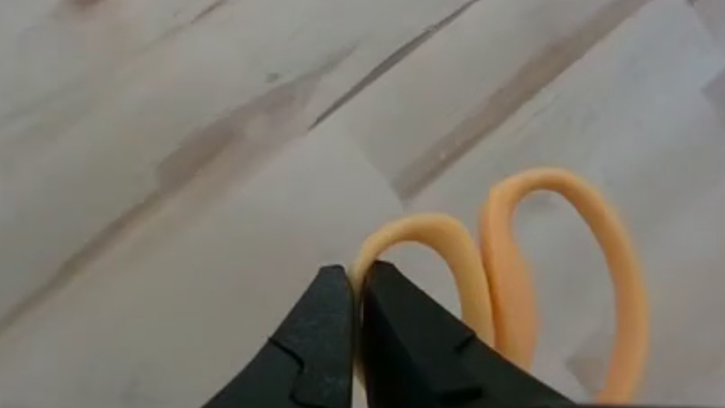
Checking: how far is the point at (526, 110) from the point at (99, 292)? Give it in centimetres. Leave out the unit.
17.2
Checking: how far is the point at (682, 372) from the point at (547, 153)? Give it in centimetres. Leave out the unit.
10.5
Checking: how far is the point at (693, 88) from the point at (295, 151)? Give it in centimetres. Leave out the unit.
17.3
How far off is the point at (693, 88) from whoever took this picture? Give it in centimetres. Leave out the unit.
25.9
Work out how far the point at (547, 153) is from the camera's viewpoint. Give it in centimetres. Leave out the unit.
23.8
does the point at (682, 372) sit further than 10 centimeters away from the lens
Yes.
